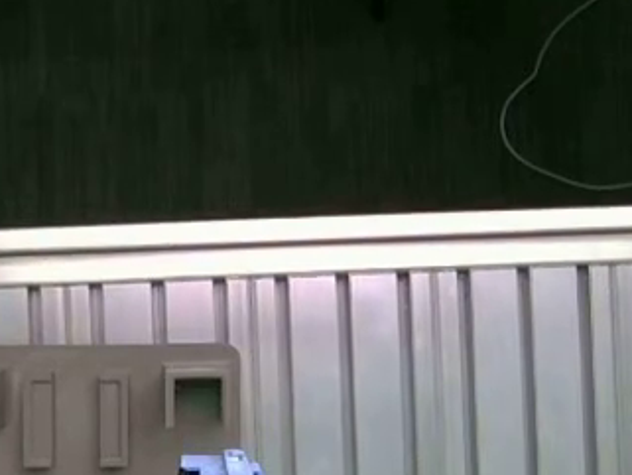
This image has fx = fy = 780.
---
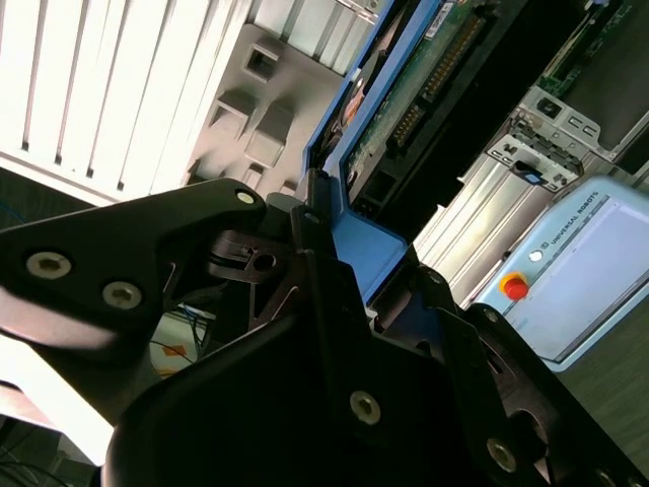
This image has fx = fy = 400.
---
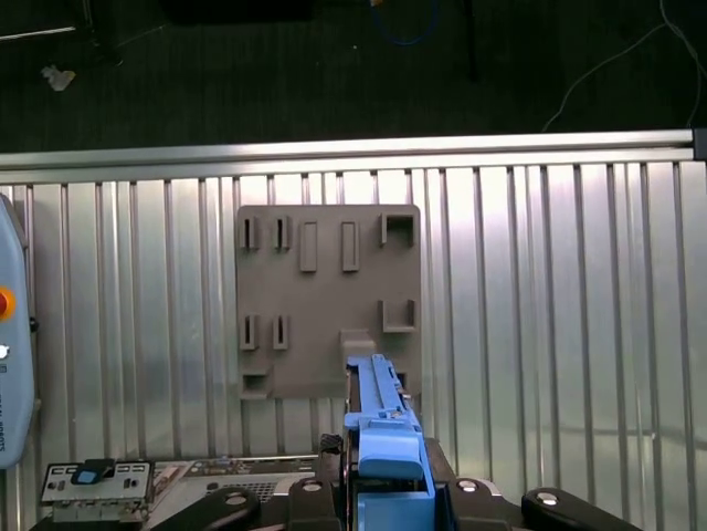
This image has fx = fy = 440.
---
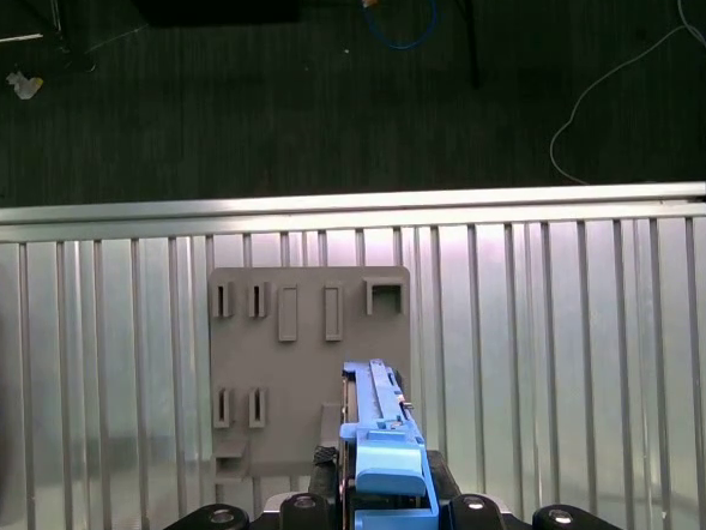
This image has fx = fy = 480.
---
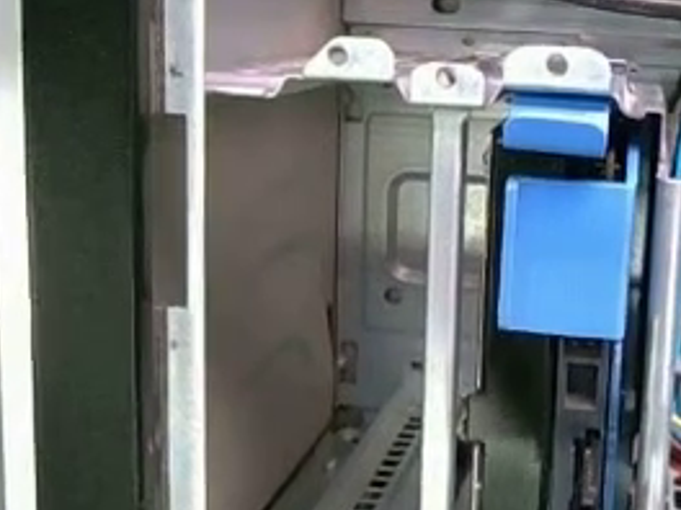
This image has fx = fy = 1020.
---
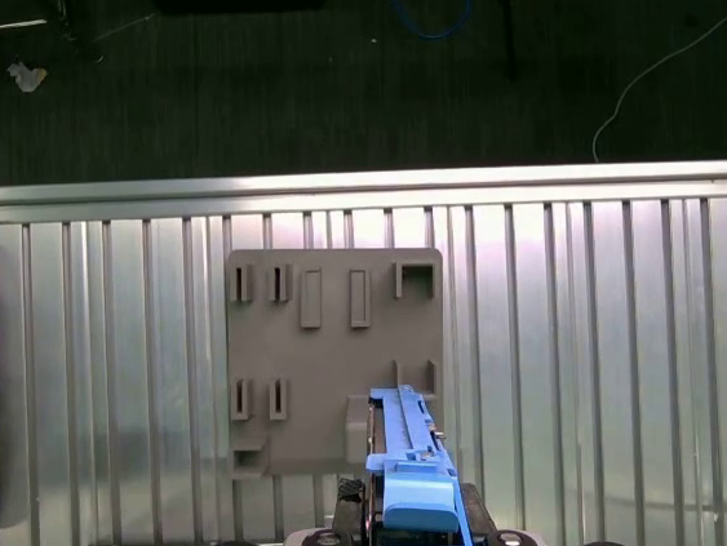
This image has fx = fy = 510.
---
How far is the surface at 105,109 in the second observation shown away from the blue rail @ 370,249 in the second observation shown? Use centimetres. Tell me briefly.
Close to 47 cm.
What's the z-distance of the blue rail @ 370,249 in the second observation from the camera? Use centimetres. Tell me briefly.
The depth is 14 cm.
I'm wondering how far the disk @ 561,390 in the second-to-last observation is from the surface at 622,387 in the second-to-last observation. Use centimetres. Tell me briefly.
About 1 cm apart.
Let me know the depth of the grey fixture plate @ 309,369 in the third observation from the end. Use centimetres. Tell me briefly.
About 49 cm.
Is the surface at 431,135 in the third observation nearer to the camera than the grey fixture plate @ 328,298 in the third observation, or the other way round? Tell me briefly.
I'd say the grey fixture plate @ 328,298 in the third observation.
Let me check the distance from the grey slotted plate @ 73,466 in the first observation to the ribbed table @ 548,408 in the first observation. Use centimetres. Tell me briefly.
It's about 31 cm.
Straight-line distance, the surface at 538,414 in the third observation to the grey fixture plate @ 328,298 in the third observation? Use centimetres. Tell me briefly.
28 cm or so.
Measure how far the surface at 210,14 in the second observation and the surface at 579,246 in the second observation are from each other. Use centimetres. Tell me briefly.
The distance is about 53 cm.
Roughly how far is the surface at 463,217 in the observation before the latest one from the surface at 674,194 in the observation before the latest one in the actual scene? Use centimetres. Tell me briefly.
~4 cm
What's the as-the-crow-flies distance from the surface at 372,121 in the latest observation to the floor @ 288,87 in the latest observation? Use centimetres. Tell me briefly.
About 24 cm.
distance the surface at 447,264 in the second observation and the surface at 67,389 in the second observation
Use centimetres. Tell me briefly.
My estimate is 56 cm.
